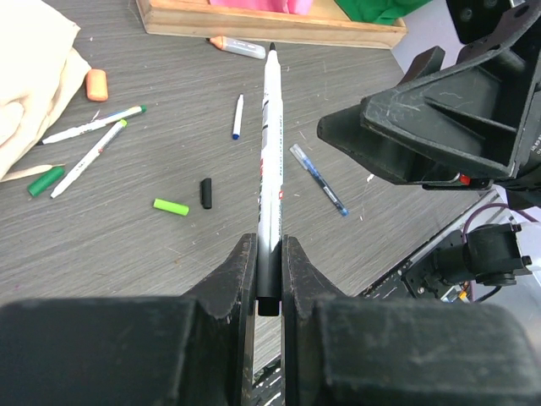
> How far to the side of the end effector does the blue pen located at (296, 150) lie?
right by 4.3 centimeters
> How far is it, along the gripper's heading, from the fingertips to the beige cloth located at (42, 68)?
26.4 centimeters
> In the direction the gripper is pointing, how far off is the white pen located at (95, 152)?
21.6 centimeters
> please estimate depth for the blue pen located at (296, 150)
53.9 centimeters
